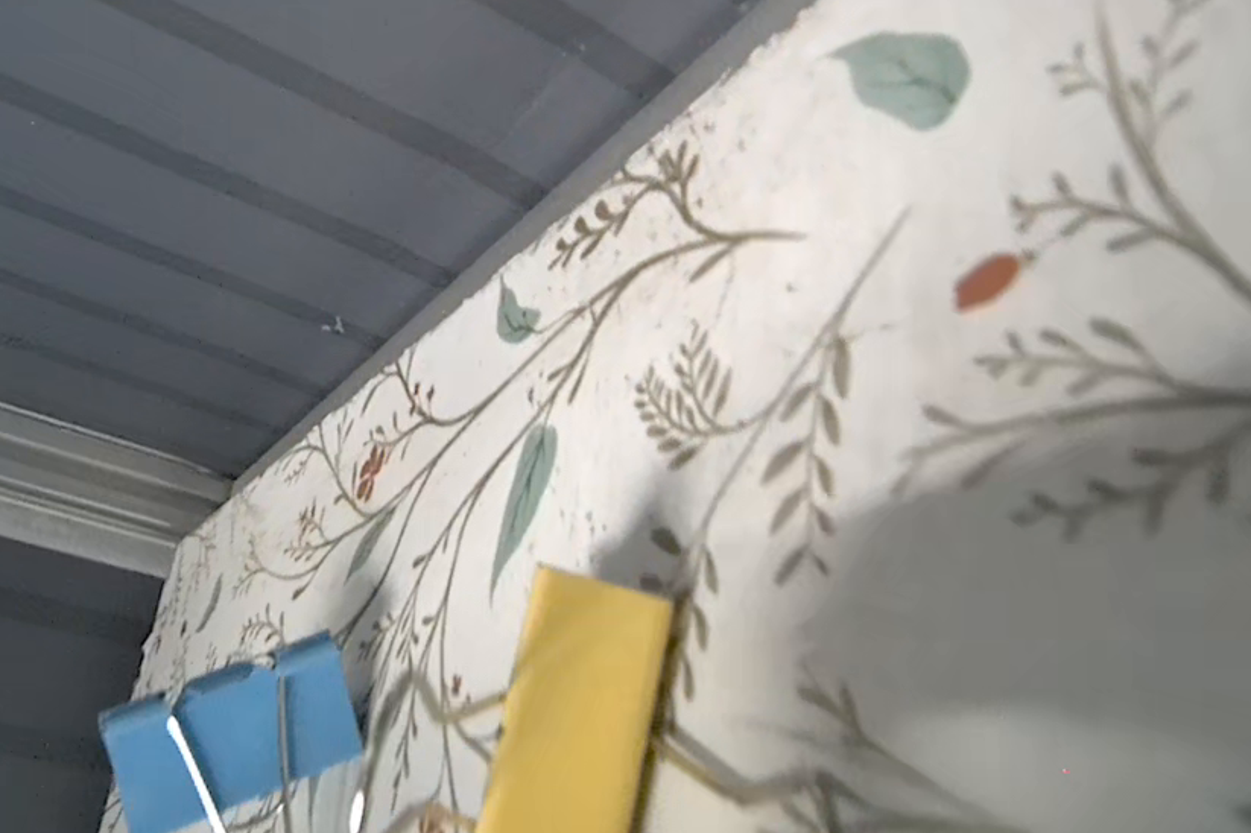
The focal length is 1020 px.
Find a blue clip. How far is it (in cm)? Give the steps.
Location: (283, 698)
Edges: (209, 674), (254, 800)
Apparent span = √((254 - 209)² + (800 - 674)²) = 134 px
True span ≈ 2.6 cm
Distance from the camera = focal length × true span / apparent span = 1020 × 2.6 / 134 = 19.8 cm
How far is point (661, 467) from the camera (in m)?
0.156
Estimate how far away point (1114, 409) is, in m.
0.093
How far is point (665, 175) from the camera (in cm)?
18.4
